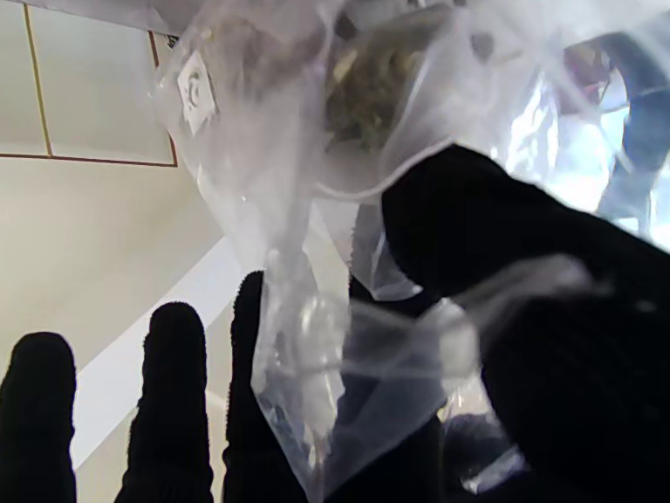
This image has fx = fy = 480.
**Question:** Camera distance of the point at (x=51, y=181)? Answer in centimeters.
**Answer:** About 35.6 centimeters.

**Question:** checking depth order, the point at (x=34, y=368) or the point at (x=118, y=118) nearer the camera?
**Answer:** The nearer one is the point at (x=34, y=368).

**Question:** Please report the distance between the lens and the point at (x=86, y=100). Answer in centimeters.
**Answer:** I'd say 37.8 centimeters.

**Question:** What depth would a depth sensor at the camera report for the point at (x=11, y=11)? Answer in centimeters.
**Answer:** It's roughly 34.5 centimeters from the lens.

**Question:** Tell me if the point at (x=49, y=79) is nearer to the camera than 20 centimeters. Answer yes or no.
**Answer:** No.

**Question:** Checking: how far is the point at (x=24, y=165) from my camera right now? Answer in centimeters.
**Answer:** 34.3 centimeters.

